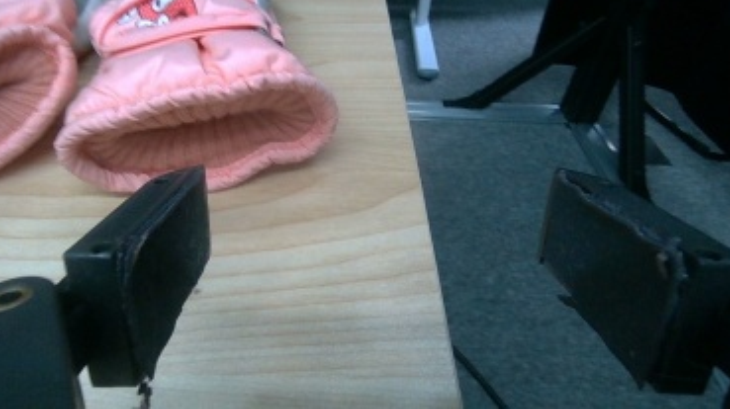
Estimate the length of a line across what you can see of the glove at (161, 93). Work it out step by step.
Real size: about 8.2 cm
Endpoints: (59, 131), (283, 48)
Size in pixels = sqrt((283 - 59)^2 + (131 - 48)^2) = 239 px
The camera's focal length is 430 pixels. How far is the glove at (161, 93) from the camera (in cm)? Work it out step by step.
Depth = focal length * real size / size in pixels = 430 * 8.2 / 239 = 14.8 cm
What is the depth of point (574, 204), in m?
0.08
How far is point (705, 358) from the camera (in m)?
0.06
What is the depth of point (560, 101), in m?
1.25
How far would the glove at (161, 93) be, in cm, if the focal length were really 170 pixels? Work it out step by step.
Depth = focal length * real size / size in pixels = 170 * 8.2 / 239 = 5.8 cm
